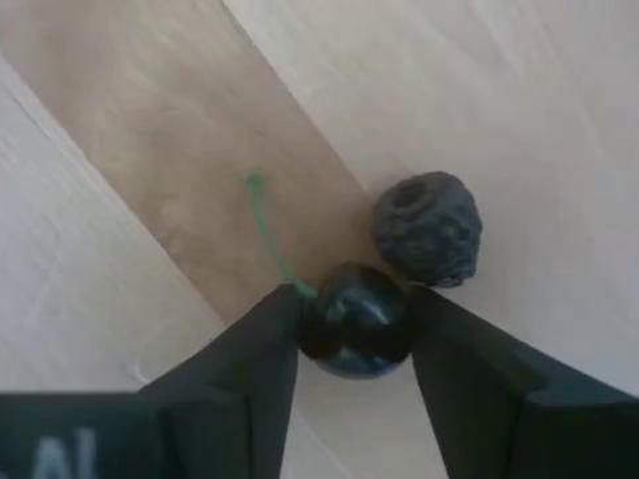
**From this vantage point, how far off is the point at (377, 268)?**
10.9 cm

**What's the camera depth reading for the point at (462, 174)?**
10.7 cm

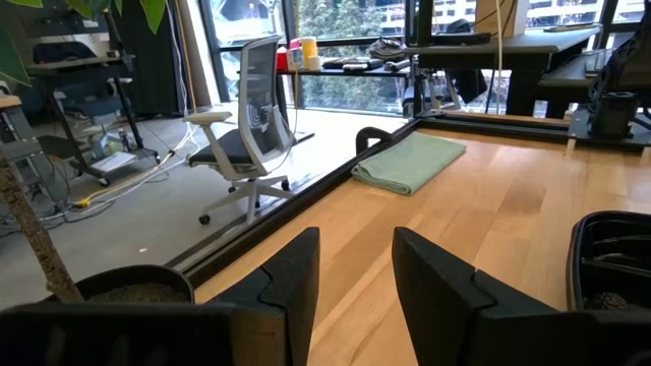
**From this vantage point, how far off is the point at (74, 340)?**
3.5 cm

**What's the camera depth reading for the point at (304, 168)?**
283.3 cm

